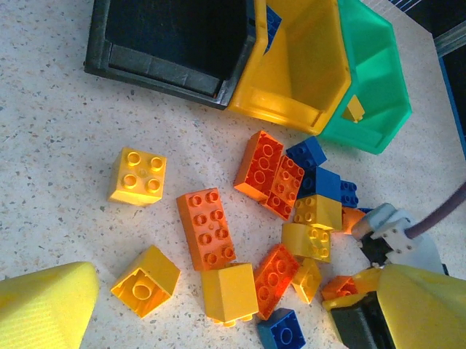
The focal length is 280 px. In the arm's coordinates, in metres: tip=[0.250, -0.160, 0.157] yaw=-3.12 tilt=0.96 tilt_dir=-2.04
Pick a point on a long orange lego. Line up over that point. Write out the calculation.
Long orange lego: at (199, 207)
Spot straight below the gripper: (138, 273)
Error right in the image: about 0.047 m
Error up in the image: about 0.052 m
Image right, in the arm's axes = (cos(yaw), sin(yaw)) = (cos(-3.12), sin(-3.12)) = (-1.000, -0.022)
Image up, in the arm's axes = (-sin(yaw), cos(yaw)) = (0.022, -1.000)
Move = error right * image right + error up * image up = 0.047 * (-1.000, -0.022) + 0.052 * (0.022, -1.000) = (-0.046, -0.053) m
New position = tip + move = (0.250, -0.160) + (-0.046, -0.053) = (0.204, -0.213) m
Distance to move = sqrt((-0.046)^2 + (-0.053)^2) = 0.070 m
Lined up before the move (within 0.02 m)? 0.070 >= 0.02, so no
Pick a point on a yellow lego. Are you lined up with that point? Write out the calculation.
Yellow lego: at (146, 285)
Spot straight below the gripper: (138, 273)
Error right in the image: about 0.008 m
Error up in the image: about -0.007 m
Image right, in the arm's axes = (cos(yaw), sin(yaw)) = (cos(-3.12), sin(-3.12)) = (-1.000, -0.022)
Image up, in the arm's axes = (-sin(yaw), cos(yaw)) = (0.022, -1.000)
Move = error right * image right + error up * image up = 0.008 * (-1.000, -0.022) + (-0.007) * (0.022, -1.000) = (-0.008, 0.007) m
New position = tip + move = (0.250, -0.160) + (-0.008, 0.007) = (0.242, -0.153) m
Distance to move = sqrt((-0.008)^2 + 0.007^2) = 0.011 m
Lined up (within 0.02 m)? 0.011 < 0.02, so yes
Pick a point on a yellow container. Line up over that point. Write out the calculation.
Yellow container: at (293, 86)
Spot straight below the gripper: (138, 273)
Error right in the image: about 0.170 m
Error up in the image: about 0.222 m
Image right, in the arm's axes = (cos(yaw), sin(yaw)) = (cos(-3.12), sin(-3.12)) = (-1.000, -0.022)
Image up, in the arm's axes = (-sin(yaw), cos(yaw)) = (0.022, -1.000)
Move = error right * image right + error up * image up = 0.170 * (-1.000, -0.022) + 0.222 * (0.022, -1.000) = (-0.165, -0.226) m
New position = tip + move = (0.250, -0.160) + (-0.165, -0.226) = (0.085, -0.386) m
Distance to move = sqrt((-0.165)^2 + (-0.226)^2) = 0.280 m
Lined up before the move (within 0.02 m)? 0.280 >= 0.02, so no
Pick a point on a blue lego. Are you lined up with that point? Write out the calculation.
Blue lego: at (319, 181)
Spot straight below the gripper: (138, 273)
Error right in the image: about 0.177 m
Error up in the image: about 0.093 m
Image right, in the arm's axes = (cos(yaw), sin(yaw)) = (cos(-3.12), sin(-3.12)) = (-1.000, -0.022)
Image up, in the arm's axes = (-sin(yaw), cos(yaw)) = (0.022, -1.000)
Move = error right * image right + error up * image up = 0.177 * (-1.000, -0.022) + 0.093 * (0.022, -1.000) = (-0.175, -0.097) m
New position = tip + move = (0.250, -0.160) + (-0.175, -0.097) = (0.075, -0.257) m
Distance to move = sqrt((-0.175)^2 + (-0.097)^2) = 0.200 m
Lined up (within 0.02 m)? 0.200 >= 0.02, so no
